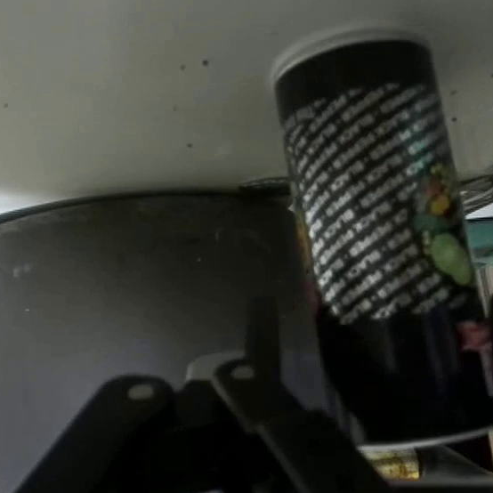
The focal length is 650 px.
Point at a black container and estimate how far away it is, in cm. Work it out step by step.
Position in the image: (400, 316)
Endpoints: (347, 35), (423, 444)
Size in pixels = √((423 − 347)² + (444 − 35)²) = 416 px
Physical size ≈ 9.3 cm
Distance = focal length × physical size / size in pixels = 650 × 9.3 / 416 = 14.5 cm
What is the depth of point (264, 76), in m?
0.167
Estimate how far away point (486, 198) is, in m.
0.339
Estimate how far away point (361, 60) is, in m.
0.149
